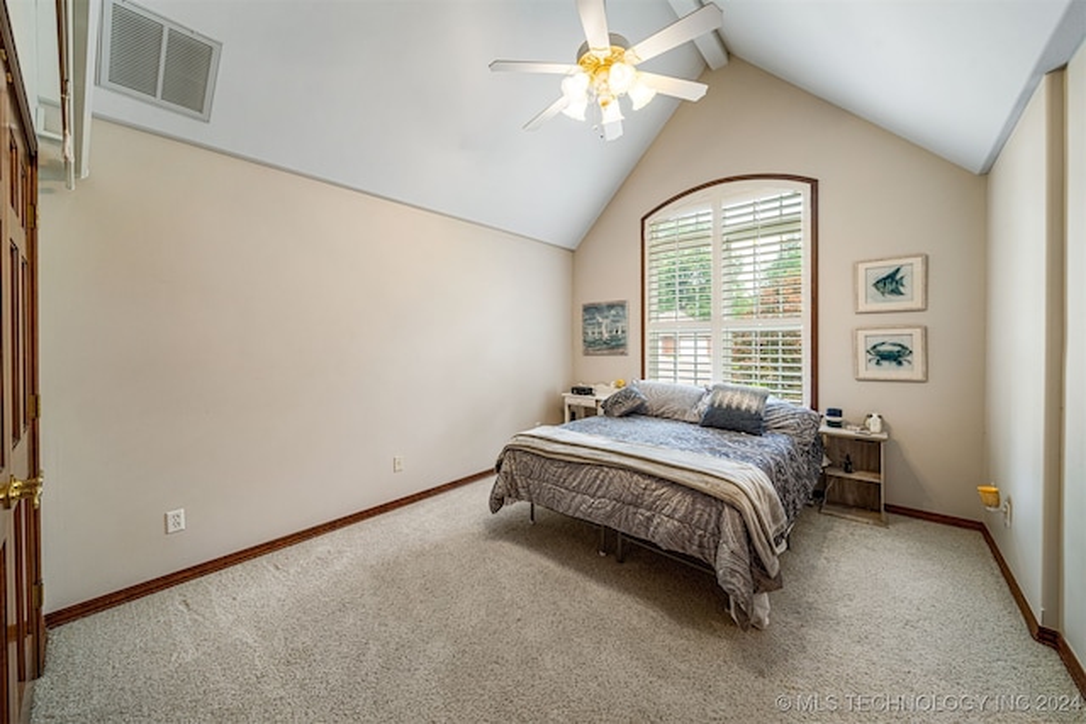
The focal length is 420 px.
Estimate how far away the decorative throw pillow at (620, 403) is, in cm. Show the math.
Opposite edges: (601, 407), (643, 397)
Physical size ≈ 37.7 cm
Size in the image = √((643 - 601)² + (407 - 397)²) = 43 px
Depth = focal length · physical size / size in the image = 420 · 37.7 / 43 = 368.2 cm
